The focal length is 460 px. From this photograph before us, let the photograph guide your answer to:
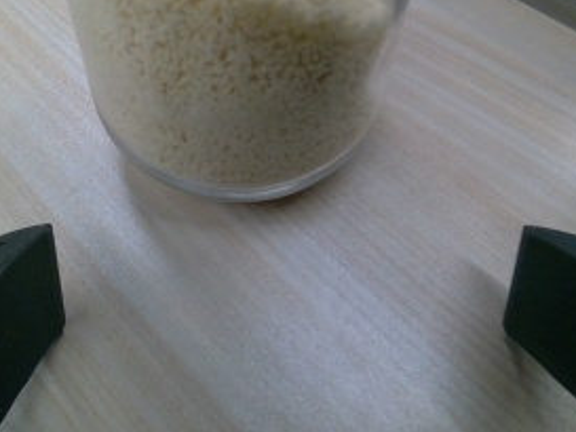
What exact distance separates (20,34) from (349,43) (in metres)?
0.130

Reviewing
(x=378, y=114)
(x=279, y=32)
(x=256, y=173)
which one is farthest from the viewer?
(x=378, y=114)

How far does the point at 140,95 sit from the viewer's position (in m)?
0.092

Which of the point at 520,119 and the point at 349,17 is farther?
the point at 520,119

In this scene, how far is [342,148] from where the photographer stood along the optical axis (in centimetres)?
11.4

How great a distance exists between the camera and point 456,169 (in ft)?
0.478

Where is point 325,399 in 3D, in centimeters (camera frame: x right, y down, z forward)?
(0.9, 4.3, 10.9)

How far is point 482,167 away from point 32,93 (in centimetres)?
14.5

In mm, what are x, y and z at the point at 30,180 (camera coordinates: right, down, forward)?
(-75, -10, 126)

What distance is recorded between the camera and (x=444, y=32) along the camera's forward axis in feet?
0.579

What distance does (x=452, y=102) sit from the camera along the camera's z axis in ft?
0.523

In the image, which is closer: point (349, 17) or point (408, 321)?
point (349, 17)

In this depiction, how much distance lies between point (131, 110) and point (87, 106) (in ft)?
0.179

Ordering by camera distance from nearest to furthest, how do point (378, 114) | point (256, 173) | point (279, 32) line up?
point (279, 32) < point (256, 173) < point (378, 114)

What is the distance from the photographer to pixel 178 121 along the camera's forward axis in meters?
0.094

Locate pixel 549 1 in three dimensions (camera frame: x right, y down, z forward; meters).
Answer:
(0.103, -0.086, 0.192)

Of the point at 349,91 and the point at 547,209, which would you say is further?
the point at 547,209

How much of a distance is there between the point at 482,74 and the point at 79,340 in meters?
0.155

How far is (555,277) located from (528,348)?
19 mm

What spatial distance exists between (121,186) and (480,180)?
0.107 m

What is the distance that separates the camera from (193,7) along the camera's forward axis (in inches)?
2.86

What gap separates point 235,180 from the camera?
10.8 centimetres

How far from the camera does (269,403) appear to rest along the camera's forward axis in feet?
0.348
